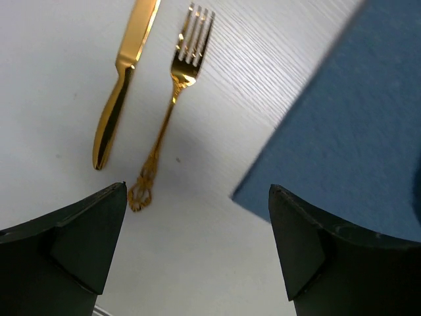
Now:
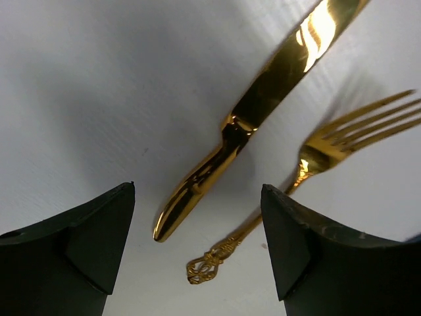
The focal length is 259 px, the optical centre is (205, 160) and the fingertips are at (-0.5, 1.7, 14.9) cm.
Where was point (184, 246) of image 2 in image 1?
[119, 173]
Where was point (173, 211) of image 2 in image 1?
[102, 138]
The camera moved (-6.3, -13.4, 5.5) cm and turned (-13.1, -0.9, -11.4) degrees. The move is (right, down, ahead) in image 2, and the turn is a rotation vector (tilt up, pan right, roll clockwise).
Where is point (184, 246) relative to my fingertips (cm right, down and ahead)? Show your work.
Match in image 1: (119, 173)
Lens distortion: small
Without the rotation = (119, 173) rotated by (13.1, 0.9, 11.4) degrees = (127, 96)
Shift in y = 96 - 246 = -150 px
Pixels from centre = 96 - 160 = -64 px
Depth = (focal length * move down - pixels from centre * move ahead) / shift = (259 * (-13.4) - (-64) * 5.5) / (-150) = (-3470.6 - (-352)) / (-150) = -3118.6 / (-150) = 20.8 cm
Right of the camera = (x - centre x) * depth / focal length = (184 - 205) * 20.8 / 259 = -1.7 cm
Down from the camera = (y - centre y) * depth / focal length = (246 - 160) * 20.8 / 259 = 6.9 cm
Offset = (right, down, depth) - fingertips = (-1.7, 6.9, 20.8) - (-0.5, 1.7, 14.9) = (-1.2, 5.2, 5.9) cm
Between the fingers? no
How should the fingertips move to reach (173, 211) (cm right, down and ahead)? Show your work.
Match in image 1: (102, 138)
Lens distortion: small
Without the rotation = (102, 138) rotated by (13.1, 0.9, 11.4) degrees = (114, 56)
Shift in y = 56 - 211 = -155 px
Pixels from centre = 56 - 160 = -104 px
Depth = (focal length * move down - pixels from centre * move ahead) / shift = (259 * (-13.4) - (-104) * 5.5) / (-155) = (-3470.6 - (-572)) / (-155) = -2898.6 / (-155) = 18.7 cm
Right of the camera = (x - centre x) * depth / focal length = (173 - 205) * 18.7 / 259 = -2.3 cm
Down from the camera = (y - centre y) * depth / focal length = (211 - 160) * 18.7 / 259 = 3.7 cm
Offset = (right, down, depth) - fingertips = (-2.3, 3.7, 18.7) - (-0.5, 1.7, 14.9) = (-1.8, 2.0, 3.8) cm
Between the fingers? no
